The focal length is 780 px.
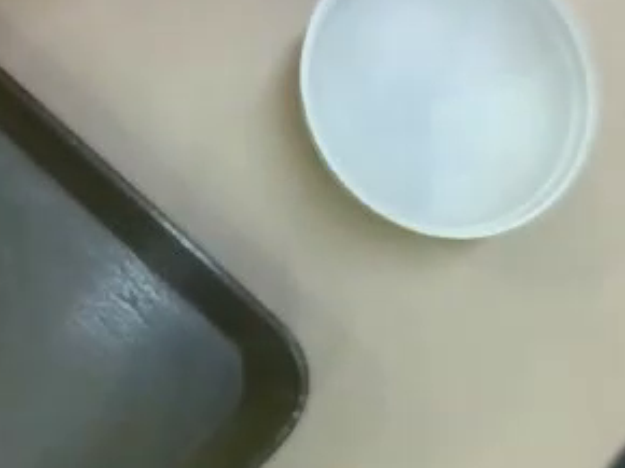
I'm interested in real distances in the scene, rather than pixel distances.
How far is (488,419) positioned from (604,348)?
0.229ft

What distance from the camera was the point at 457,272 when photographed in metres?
0.334

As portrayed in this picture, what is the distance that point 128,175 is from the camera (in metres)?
0.297

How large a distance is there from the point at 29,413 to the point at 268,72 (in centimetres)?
16.6

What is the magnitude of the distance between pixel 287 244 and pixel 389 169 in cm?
5.3

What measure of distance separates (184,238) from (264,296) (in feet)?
0.131

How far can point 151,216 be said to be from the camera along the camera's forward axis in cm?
29.7

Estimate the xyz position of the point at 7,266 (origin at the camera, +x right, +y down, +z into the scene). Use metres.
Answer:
(-0.117, 0.011, 0.285)

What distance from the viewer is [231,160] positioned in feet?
1.011

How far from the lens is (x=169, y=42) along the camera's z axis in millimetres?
302

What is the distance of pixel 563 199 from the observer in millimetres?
349

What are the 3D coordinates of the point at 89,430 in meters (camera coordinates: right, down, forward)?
(-0.087, 0.077, 0.292)

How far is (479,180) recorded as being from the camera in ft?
1.102

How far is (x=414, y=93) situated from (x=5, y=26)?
6.68 inches

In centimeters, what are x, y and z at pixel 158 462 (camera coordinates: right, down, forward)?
(-6.1, 9.1, 29.7)

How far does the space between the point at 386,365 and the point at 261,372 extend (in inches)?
2.13

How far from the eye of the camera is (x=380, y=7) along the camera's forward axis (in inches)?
12.82

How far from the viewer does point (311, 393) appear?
31.5 centimetres
